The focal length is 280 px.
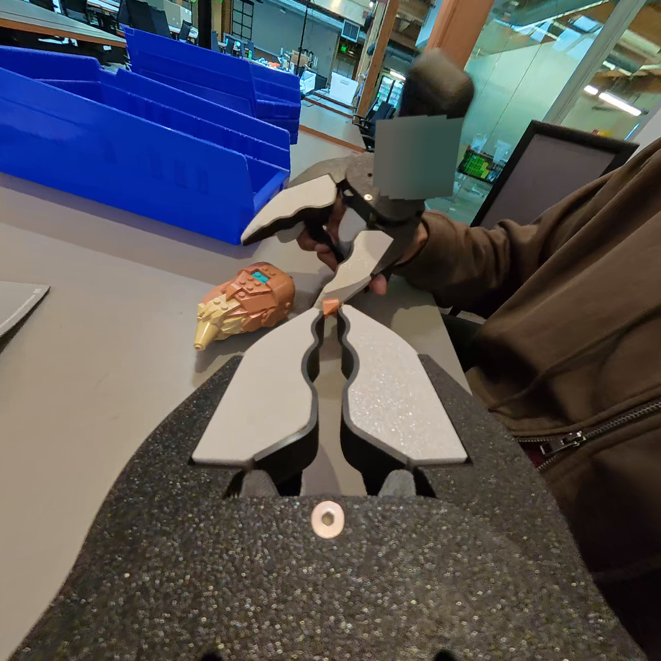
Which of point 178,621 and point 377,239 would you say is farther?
point 377,239

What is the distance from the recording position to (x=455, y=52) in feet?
4.120

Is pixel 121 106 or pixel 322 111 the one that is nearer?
pixel 121 106

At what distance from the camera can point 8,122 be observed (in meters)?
0.266

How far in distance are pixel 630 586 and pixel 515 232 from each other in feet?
1.173

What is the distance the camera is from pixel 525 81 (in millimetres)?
3092

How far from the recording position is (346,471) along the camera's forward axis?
0.180 metres

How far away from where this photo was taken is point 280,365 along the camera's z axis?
0.091 m

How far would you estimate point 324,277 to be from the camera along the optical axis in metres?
0.347

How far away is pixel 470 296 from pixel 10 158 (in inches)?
21.92

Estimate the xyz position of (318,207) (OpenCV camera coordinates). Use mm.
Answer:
(-10, -101, 228)

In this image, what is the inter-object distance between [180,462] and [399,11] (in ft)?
24.327

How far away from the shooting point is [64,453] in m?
0.144

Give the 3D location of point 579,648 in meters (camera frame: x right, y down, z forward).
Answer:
(0.033, 0.042, 0.037)

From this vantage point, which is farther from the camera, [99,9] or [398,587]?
[99,9]

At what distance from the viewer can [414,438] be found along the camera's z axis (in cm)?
6.8

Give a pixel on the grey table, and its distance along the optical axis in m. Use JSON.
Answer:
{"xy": [107, 375], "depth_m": 0.179}

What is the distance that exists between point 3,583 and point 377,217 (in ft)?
0.933
